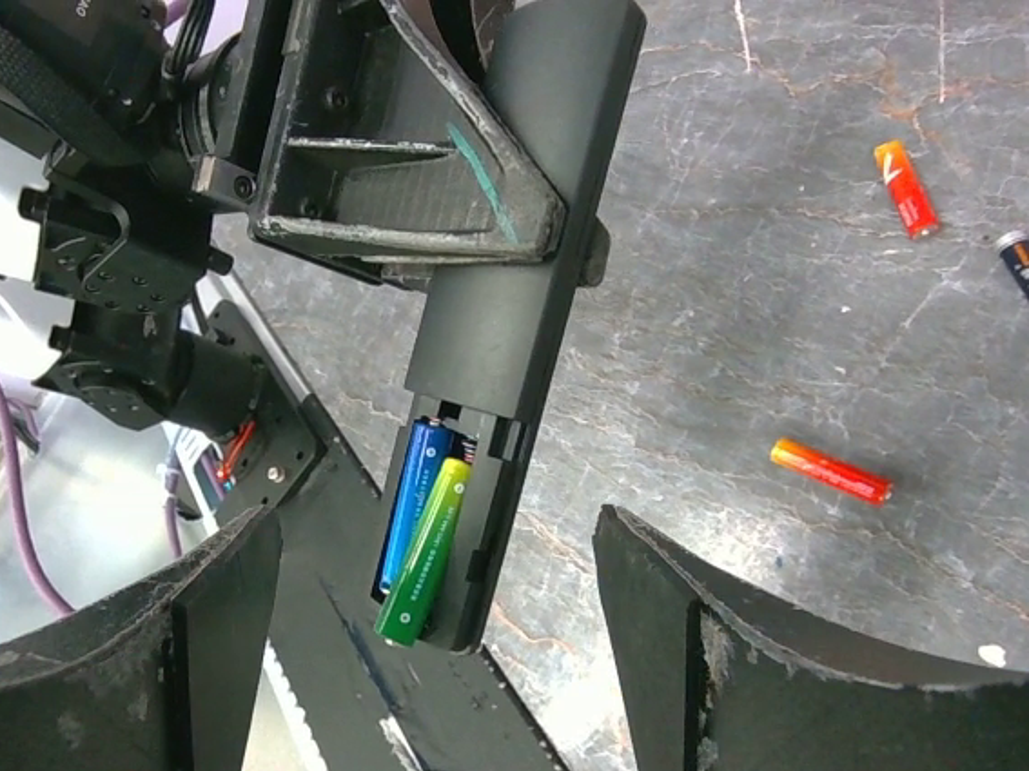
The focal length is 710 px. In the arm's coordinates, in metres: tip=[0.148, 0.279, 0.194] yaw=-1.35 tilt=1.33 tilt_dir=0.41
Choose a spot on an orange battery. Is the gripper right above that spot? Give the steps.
Orange battery: at (897, 171)
Where the gripper would land: (466, 533)
Error right in the image ≈ 0.103 m
Error up in the image ≈ 0.160 m
Image right, in the arm's axes = (cos(yaw), sin(yaw)) = (cos(-1.35), sin(-1.35)) = (0.219, -0.976)
Image up, in the arm's axes = (-sin(yaw), cos(yaw)) = (0.976, 0.219)
Move = error right × image right + error up × image up = 0.103 × (0.219, -0.976) + 0.160 × (0.976, 0.219) = (0.179, -0.065) m
New position = tip + move = (0.148, 0.279) + (0.179, -0.065) = (0.327, 0.214) m
Distance to move = √(0.179² + (-0.065)²) = 0.190 m
Lined up (within 0.02 m)? 0.190 ≥ 0.02, so no
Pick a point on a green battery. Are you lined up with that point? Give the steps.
Green battery: at (405, 608)
Where the gripper would land: (466, 533)
Error right in the image ≈ -0.014 m
Error up in the image ≈ -0.015 m
Image right, in the arm's axes = (cos(yaw), sin(yaw)) = (cos(-1.35), sin(-1.35)) = (0.219, -0.976)
Image up, in the arm's axes = (-sin(yaw), cos(yaw)) = (0.976, 0.219)
Move = error right × image right + error up × image up = -0.014 × (0.219, -0.976) + (-0.015) × (0.976, 0.219) = (-0.018, 0.010) m
New position = tip + move = (0.148, 0.279) + (-0.018, 0.010) = (0.130, 0.289) m
Distance to move = √((-0.018)² + 0.010²) = 0.021 m
Lined up (within 0.02 m)? 0.021 ≥ 0.02, so no
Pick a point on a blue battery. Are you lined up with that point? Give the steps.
Blue battery: at (431, 445)
Where the gripper would land: (466, 533)
Error right in the image ≈ -0.007 m
Error up in the image ≈ 0.021 m
Image right, in the arm's axes = (cos(yaw), sin(yaw)) = (cos(-1.35), sin(-1.35)) = (0.219, -0.976)
Image up, in the arm's axes = (-sin(yaw), cos(yaw)) = (0.976, 0.219)
Move = error right × image right + error up × image up = -0.007 × (0.219, -0.976) + 0.021 × (0.976, 0.219) = (0.019, 0.011) m
New position = tip + move = (0.148, 0.279) + (0.019, 0.011) = (0.167, 0.290) m
Distance to move = √(0.019² + 0.011²) = 0.022 m
Lined up (within 0.02 m)? 0.022 ≥ 0.02, so no
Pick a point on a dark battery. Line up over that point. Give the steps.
Dark battery: at (1015, 243)
Where the gripper would land: (466, 533)
Error right in the image ≈ 0.128 m
Error up in the image ≈ 0.114 m
Image right, in the arm's axes = (cos(yaw), sin(yaw)) = (cos(-1.35), sin(-1.35)) = (0.219, -0.976)
Image up, in the arm's axes = (-sin(yaw), cos(yaw)) = (0.976, 0.219)
Move = error right × image right + error up × image up = 0.128 × (0.219, -0.976) + 0.114 × (0.976, 0.219) = (0.139, -0.100) m
New position = tip + move = (0.148, 0.279) + (0.139, -0.100) = (0.287, 0.179) m
Distance to move = √(0.139² + (-0.100)²) = 0.171 m
Lined up before the move (within 0.02 m)? 0.171 ≥ 0.02, so no
